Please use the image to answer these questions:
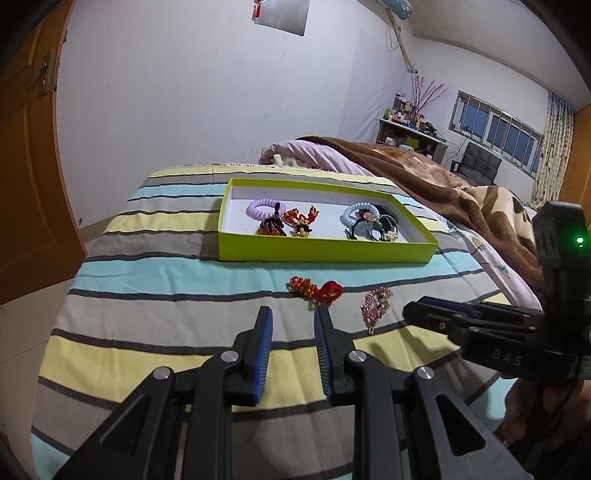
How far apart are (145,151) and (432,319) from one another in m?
1.339

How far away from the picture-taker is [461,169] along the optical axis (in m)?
1.809

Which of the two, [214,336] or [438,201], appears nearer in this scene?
[214,336]

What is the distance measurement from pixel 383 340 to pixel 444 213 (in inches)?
23.53

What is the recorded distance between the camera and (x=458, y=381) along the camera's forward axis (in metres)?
0.140

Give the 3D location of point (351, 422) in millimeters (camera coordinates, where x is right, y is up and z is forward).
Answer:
(40, -114, 118)

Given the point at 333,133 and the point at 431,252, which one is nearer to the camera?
the point at 431,252

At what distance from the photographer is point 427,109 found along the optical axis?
1.894m

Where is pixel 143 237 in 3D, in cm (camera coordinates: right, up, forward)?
(-17.8, 1.9, 23.0)

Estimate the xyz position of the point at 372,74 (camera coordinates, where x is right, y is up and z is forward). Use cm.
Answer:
(78.1, 172.5, 157.0)

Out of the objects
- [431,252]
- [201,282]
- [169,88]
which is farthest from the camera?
[169,88]

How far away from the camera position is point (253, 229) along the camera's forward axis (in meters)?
0.276

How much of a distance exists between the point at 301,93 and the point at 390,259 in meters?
1.568

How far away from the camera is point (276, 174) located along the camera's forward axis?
1.440 feet

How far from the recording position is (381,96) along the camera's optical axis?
1837 mm

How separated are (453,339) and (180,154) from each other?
1.379 meters

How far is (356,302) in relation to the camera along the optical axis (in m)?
0.209

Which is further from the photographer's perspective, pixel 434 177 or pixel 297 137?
pixel 297 137

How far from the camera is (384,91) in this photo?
5.929ft

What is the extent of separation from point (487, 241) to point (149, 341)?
79.0cm

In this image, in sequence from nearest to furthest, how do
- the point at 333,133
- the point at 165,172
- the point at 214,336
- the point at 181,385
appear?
1. the point at 181,385
2. the point at 214,336
3. the point at 165,172
4. the point at 333,133

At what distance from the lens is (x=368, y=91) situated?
1.688 m

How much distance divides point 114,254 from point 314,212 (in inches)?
9.99
